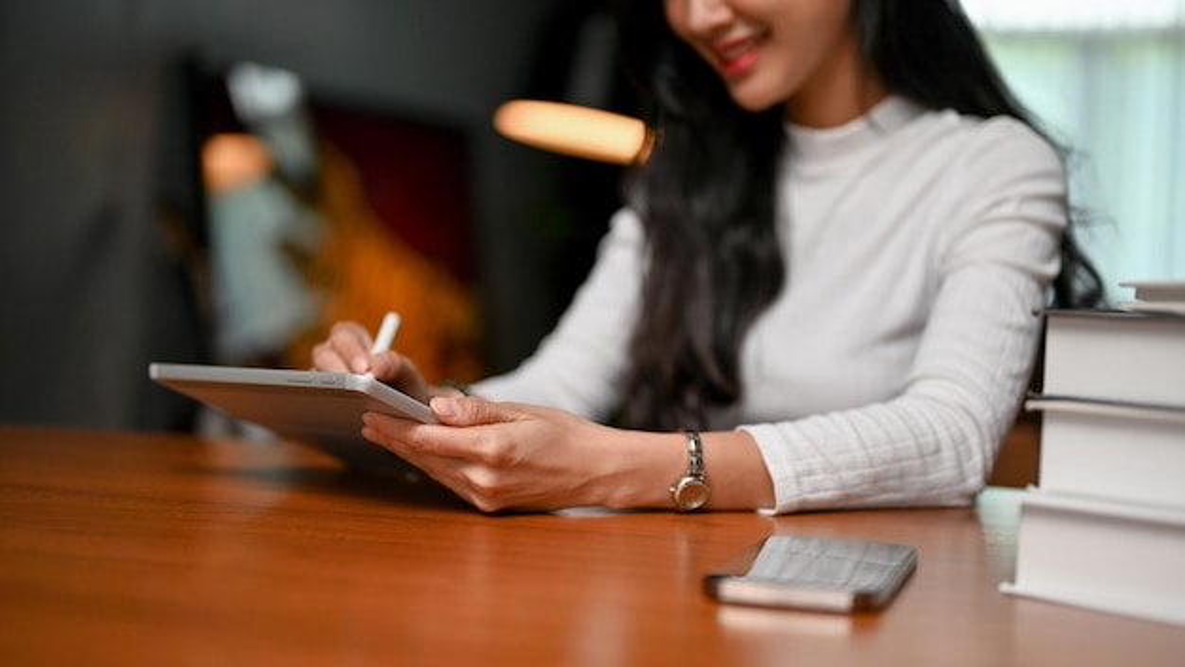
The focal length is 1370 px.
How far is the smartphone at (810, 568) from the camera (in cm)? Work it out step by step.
Opposite edges: (705, 576), (900, 589)
Real size across the line of sight ≈ 11.1 cm
Size in pixels = √((900 - 705)² + (589 - 576)²) = 195 px
Depth = focal length · real size / size in pixels = 1370 · 11.1 / 195 = 78.0 cm
